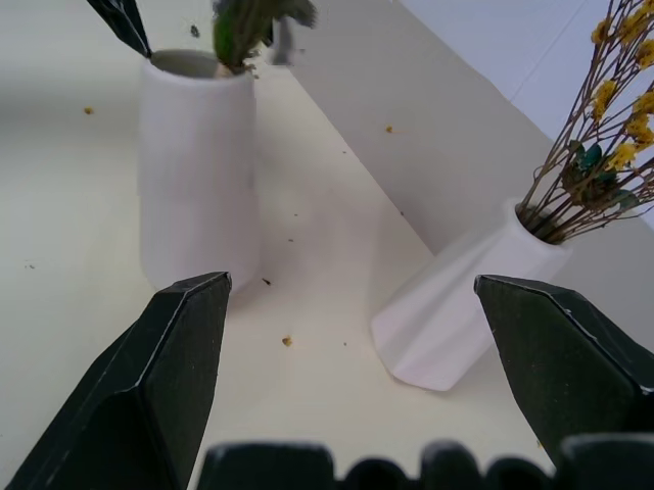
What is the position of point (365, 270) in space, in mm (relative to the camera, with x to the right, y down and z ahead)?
(38, 23, 351)

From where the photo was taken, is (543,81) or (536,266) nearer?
(536,266)

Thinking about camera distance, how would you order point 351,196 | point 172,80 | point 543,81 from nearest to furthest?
point 172,80 < point 351,196 < point 543,81

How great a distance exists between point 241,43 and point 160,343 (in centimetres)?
16.9

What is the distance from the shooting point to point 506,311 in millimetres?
92

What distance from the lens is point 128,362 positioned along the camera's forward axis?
0.199 ft

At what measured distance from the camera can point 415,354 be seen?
0.264 m

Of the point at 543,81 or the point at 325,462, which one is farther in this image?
the point at 543,81

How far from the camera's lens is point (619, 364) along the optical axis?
0.199ft

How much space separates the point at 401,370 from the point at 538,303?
21.2 centimetres

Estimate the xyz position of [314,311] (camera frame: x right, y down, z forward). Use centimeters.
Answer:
(-0.6, 5.2, 30.7)

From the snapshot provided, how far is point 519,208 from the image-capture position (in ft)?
0.707

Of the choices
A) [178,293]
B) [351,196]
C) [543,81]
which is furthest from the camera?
[543,81]

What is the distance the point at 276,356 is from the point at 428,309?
106 mm

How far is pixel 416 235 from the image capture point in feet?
1.327

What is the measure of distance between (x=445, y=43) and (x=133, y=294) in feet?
2.492

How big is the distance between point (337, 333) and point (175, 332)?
9.58 inches

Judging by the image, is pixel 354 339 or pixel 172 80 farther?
pixel 354 339

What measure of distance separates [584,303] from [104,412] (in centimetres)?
8.1

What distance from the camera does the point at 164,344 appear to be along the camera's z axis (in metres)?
0.064

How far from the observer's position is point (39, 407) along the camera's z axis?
0.210 m

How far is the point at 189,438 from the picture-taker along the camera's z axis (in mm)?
72

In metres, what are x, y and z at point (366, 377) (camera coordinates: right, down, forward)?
(0.032, 0.095, 0.287)
